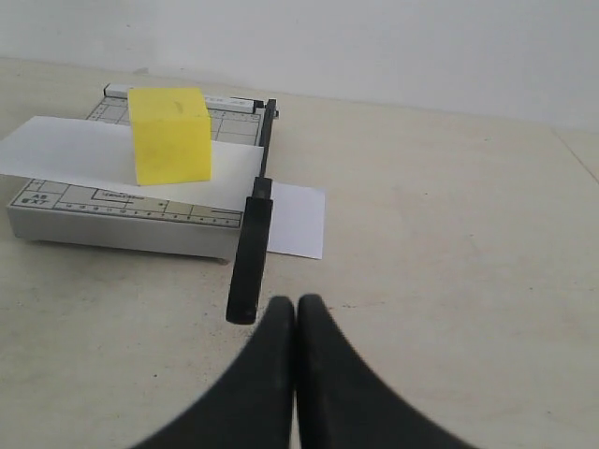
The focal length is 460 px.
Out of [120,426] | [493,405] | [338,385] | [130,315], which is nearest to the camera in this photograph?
[338,385]

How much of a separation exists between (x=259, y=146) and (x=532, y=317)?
0.272 meters

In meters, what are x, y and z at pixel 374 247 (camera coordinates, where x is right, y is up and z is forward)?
(0.066, -0.037, 0.396)

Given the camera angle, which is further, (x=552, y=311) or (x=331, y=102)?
(x=331, y=102)

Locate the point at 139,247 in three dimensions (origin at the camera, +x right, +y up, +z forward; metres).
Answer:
(-0.120, -0.032, 0.351)

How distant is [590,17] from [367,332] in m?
0.492

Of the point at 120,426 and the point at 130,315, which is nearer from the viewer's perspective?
the point at 120,426

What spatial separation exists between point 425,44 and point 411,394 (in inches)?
17.54

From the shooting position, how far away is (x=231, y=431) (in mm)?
63

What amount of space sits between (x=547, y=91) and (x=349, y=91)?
25.9 cm

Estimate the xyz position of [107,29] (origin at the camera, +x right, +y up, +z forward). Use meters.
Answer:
(-0.244, 0.224, 0.595)

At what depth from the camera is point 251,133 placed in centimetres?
46.3

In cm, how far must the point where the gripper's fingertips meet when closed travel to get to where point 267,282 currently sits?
23.3

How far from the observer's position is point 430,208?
0.453m

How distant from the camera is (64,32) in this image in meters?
0.599

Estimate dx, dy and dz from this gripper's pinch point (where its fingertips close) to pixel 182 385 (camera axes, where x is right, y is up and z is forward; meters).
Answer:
(-0.069, -0.076, 0.156)

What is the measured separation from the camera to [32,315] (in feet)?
0.995

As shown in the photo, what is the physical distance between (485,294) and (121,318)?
0.891 ft

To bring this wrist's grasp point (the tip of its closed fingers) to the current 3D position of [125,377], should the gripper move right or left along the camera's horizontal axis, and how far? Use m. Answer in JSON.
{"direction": "left", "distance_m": 0.102}

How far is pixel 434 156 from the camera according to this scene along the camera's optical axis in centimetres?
53.6

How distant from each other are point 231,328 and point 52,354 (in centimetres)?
10.8

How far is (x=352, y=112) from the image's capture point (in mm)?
607

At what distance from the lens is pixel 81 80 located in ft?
1.937

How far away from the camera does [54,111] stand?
522 mm

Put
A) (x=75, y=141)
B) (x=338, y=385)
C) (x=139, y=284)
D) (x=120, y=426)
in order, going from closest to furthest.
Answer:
(x=338, y=385) < (x=120, y=426) < (x=139, y=284) < (x=75, y=141)

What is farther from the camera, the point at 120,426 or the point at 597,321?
the point at 597,321

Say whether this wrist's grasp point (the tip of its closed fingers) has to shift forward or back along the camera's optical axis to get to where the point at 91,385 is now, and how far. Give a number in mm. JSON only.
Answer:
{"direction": "forward", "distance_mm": 150}
